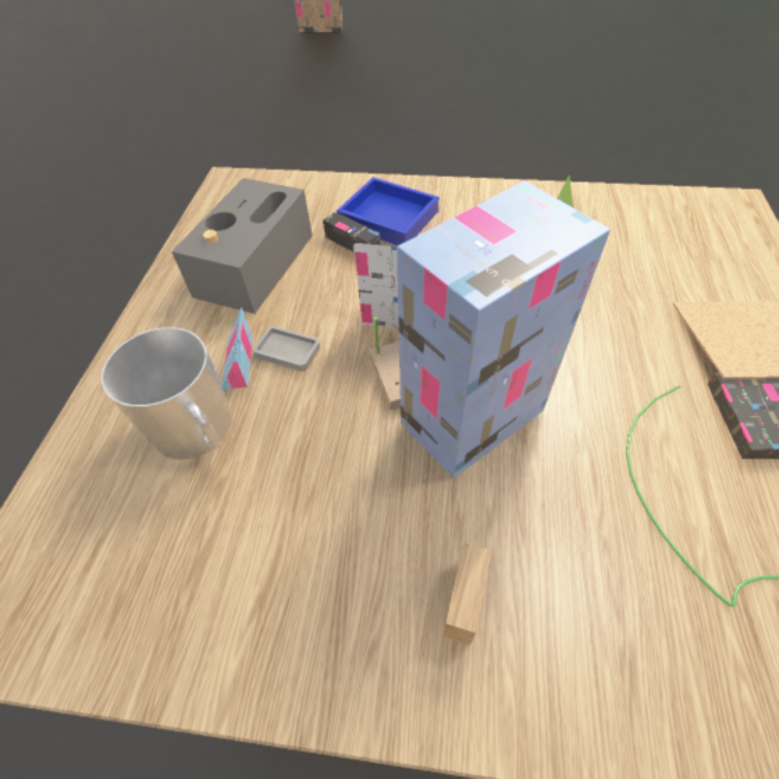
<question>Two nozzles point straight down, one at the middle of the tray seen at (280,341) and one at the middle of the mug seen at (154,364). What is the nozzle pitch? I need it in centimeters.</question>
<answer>14.4 centimetres</answer>
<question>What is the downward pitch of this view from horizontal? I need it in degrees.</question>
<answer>53 deg</answer>
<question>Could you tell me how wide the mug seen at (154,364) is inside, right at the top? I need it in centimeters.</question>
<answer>9.6 centimetres</answer>
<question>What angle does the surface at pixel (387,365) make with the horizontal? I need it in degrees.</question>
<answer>0 deg</answer>
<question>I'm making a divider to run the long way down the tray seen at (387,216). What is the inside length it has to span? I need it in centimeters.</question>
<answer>10.8 centimetres</answer>
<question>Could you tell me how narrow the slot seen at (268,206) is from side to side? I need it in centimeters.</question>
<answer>2.7 centimetres</answer>
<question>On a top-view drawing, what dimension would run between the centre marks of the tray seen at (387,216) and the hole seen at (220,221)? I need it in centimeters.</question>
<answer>24.7 centimetres</answer>
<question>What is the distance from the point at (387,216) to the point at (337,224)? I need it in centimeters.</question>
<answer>9.4 centimetres</answer>
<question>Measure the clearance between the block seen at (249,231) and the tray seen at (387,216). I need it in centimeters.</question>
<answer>4.5 centimetres</answer>
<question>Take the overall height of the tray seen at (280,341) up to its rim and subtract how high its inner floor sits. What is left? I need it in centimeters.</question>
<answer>0.8 centimetres</answer>
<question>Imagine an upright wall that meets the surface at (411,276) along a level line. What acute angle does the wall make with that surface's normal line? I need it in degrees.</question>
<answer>90 deg</answer>
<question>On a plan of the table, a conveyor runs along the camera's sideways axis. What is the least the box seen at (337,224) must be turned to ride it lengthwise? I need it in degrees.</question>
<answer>39 deg</answer>
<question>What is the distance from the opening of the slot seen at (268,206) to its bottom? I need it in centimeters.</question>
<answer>2.6 centimetres</answer>
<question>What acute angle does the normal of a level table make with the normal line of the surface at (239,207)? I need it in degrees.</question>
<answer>1 deg</answer>
